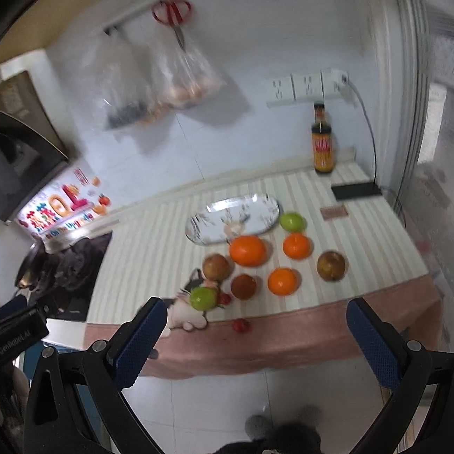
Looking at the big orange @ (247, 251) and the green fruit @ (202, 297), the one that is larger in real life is the big orange.
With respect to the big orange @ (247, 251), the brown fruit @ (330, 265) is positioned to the right in the frame.
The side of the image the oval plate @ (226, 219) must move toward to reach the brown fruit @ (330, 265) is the right.
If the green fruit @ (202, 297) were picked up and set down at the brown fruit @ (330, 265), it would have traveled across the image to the right.
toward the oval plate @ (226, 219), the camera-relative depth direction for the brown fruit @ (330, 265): farther
